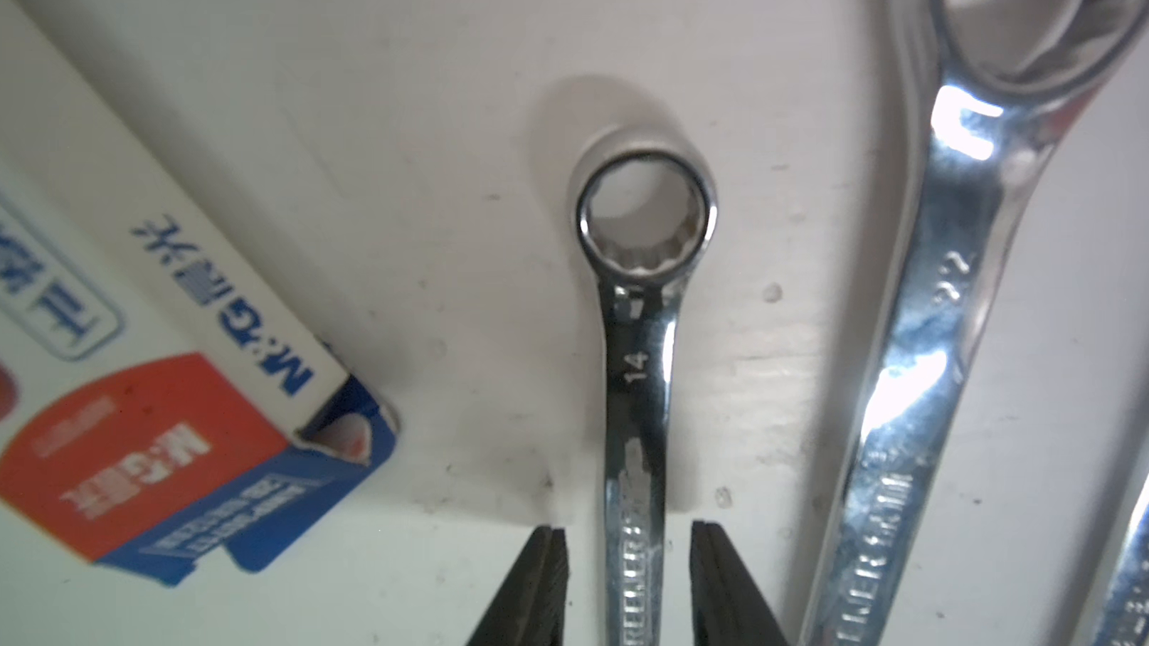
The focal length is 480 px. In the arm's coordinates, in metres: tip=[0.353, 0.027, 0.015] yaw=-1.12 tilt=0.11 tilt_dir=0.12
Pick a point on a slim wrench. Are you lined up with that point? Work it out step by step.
Slim wrench: pixel (642, 274)
Spot straight below the gripper: (632, 537)
Offset right in the picture: about 0.002 m
Offset up in the picture: about 0.053 m
Picture right, in the arm's axes = (cos(yaw), sin(yaw)) = (cos(-1.12), sin(-1.12)) = (0.436, -0.900)
Picture up, in the arm's axes = (-sin(yaw), cos(yaw)) = (0.900, 0.436)
Move = offset right * picture right + offset up * picture up = 0.002 * (0.436, -0.900) + 0.053 * (0.900, 0.436) = (0.049, 0.021) m
New position = tip + move = (0.353, 0.027) + (0.049, 0.021) = (0.402, 0.048) m
Distance to move = sqrt(0.049^2 + 0.021^2) = 0.053 m
Lined up (within 0.02 m)? 0.053 >= 0.02, so no
